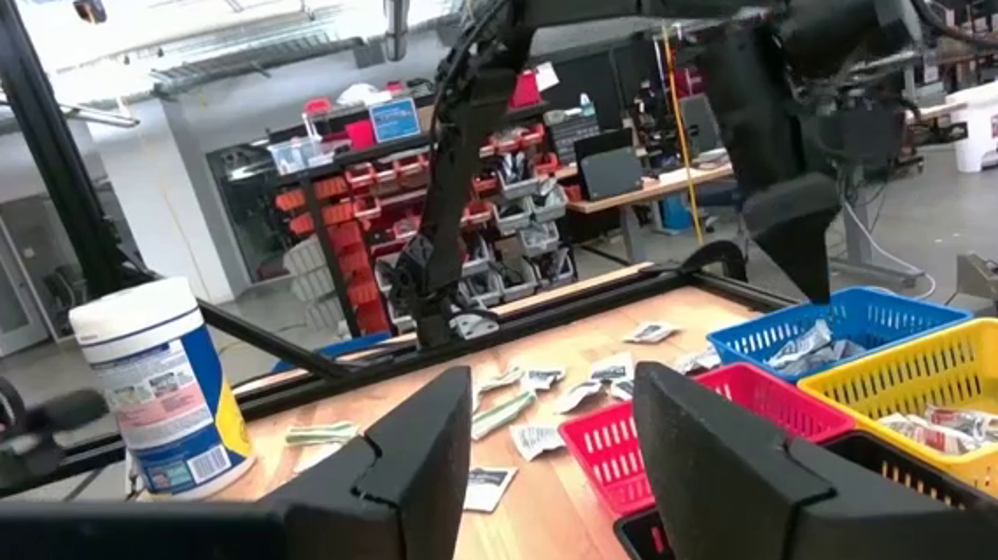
Query: Which horizontal side of the slotted yellow plastic tray seen at (x=977, y=366) does the robot's hand occupy in the photo?
Result: left
Query: To get to the slotted yellow plastic tray seen at (x=977, y=366), must the narrow white packet seen at (x=538, y=440) move right or left in the picture?
Result: right
Query: Should the gripper be moved down or up in the picture so that it moves away from the narrow white packet seen at (x=538, y=440)?
Result: up
